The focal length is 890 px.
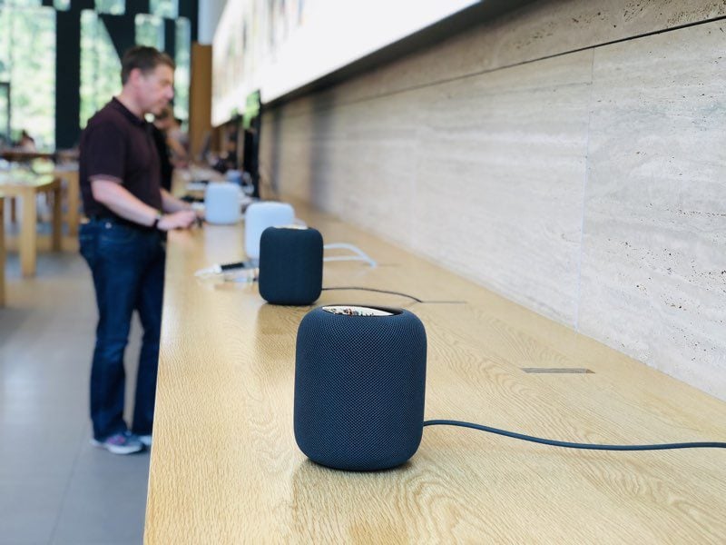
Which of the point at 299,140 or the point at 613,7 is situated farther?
the point at 299,140

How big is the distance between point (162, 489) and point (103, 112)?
2049mm

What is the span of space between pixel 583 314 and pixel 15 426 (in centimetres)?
208

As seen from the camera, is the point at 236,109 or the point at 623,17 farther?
the point at 236,109

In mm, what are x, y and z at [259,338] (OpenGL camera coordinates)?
(-170, -108, -1460)

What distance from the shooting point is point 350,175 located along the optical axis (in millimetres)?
3975

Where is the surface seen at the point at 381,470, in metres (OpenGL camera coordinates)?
(0.02, -0.20, -0.88)

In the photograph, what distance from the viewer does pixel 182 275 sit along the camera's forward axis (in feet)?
7.07

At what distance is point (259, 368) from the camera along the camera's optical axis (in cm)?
127

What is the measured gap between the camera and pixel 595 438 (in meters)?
1.03

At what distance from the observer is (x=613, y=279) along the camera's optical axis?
1.53 meters

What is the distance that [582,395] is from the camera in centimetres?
122

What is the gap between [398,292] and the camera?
2029mm

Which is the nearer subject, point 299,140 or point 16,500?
point 16,500

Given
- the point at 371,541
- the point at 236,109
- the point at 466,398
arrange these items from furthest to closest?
the point at 236,109 > the point at 466,398 > the point at 371,541

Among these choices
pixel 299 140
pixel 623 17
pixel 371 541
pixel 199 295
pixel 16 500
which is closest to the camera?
pixel 371 541

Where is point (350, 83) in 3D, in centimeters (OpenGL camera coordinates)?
(-5, 84, -392)

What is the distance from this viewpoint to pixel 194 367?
49.5 inches

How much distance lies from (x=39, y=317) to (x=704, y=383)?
160 inches

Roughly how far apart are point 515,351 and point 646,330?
8.4 inches

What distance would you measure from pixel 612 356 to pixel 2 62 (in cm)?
1786

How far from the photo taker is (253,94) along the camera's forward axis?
4812 mm

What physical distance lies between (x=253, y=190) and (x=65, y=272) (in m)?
2.19
